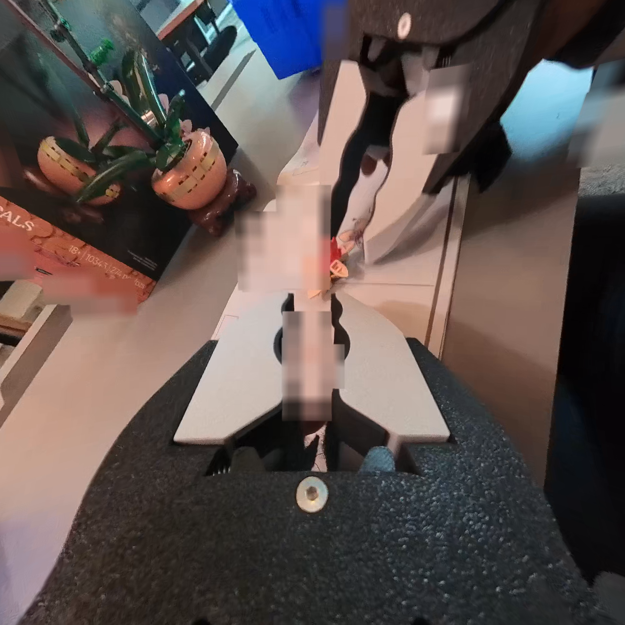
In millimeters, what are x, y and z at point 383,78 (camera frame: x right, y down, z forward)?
(37, -122, 137)

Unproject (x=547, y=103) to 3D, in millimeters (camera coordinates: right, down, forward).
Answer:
(149, -132, 166)

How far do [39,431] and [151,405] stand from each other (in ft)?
1.238

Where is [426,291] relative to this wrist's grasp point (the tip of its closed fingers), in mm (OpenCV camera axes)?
(65, -3, 6)

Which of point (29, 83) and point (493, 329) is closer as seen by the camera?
point (493, 329)

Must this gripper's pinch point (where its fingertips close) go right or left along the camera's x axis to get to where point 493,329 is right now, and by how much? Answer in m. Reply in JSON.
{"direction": "right", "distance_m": 0.086}

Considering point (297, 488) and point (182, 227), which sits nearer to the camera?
point (297, 488)

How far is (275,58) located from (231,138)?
12.3 cm

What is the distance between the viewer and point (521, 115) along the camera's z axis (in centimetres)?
17.1

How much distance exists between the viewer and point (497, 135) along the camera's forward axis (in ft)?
0.454

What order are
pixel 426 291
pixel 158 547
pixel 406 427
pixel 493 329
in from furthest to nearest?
1. pixel 426 291
2. pixel 493 329
3. pixel 406 427
4. pixel 158 547

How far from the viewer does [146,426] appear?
0.066 meters

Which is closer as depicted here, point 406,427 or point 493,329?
point 406,427

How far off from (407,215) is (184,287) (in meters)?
0.245

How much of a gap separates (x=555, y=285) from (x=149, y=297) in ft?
1.204

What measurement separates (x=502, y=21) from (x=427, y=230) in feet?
0.297

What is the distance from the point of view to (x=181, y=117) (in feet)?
1.046

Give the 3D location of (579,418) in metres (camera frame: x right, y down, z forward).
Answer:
(0.188, 0.075, 0.184)

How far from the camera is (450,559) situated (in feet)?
0.137

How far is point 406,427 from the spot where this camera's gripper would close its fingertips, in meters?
0.090

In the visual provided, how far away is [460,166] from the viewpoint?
0.385ft

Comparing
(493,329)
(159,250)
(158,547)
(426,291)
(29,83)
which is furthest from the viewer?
(159,250)

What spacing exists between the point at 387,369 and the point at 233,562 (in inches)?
2.28

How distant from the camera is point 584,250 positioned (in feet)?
0.700

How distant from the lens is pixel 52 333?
0.435 meters

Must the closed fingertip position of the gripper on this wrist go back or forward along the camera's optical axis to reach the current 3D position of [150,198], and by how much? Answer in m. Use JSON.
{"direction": "forward", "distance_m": 0.162}

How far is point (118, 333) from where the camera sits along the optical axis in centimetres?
31.7
